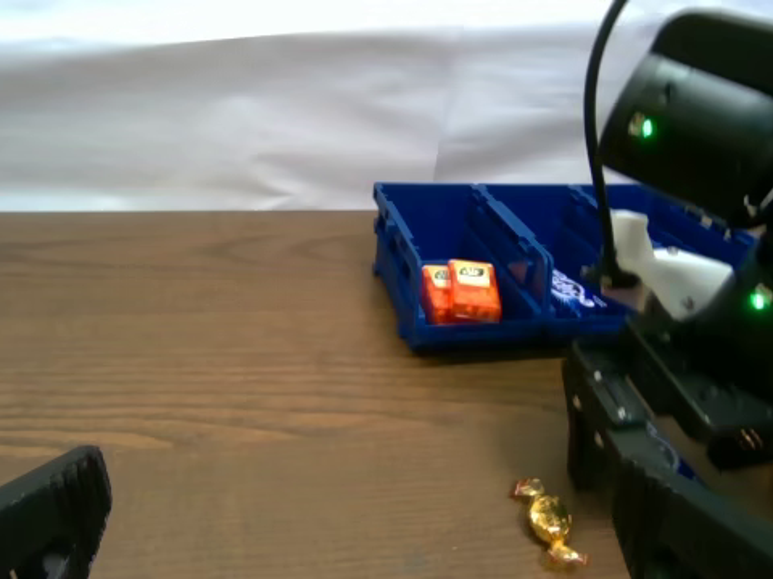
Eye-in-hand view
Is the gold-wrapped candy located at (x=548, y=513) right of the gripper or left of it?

Pretty sure it's right.

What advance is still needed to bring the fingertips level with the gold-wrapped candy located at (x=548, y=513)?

It's 12.5 centimeters.

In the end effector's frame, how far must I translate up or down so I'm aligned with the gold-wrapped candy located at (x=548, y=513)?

The up/down offset of the gold-wrapped candy located at (x=548, y=513) from the tool axis, in the gripper's own frame, is 15.0 centimeters down.

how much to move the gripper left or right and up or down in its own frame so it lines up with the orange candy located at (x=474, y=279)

In gripper coordinates, pointing the fingers straight at the orange candy located at (x=474, y=279) calls for a shift of 7.7 centimeters right and 9.8 centimeters down.

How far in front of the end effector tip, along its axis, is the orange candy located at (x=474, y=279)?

30.0 centimeters or so.

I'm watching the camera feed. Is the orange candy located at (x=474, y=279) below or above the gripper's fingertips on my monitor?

The orange candy located at (x=474, y=279) appears above the gripper's fingertips in the photo.

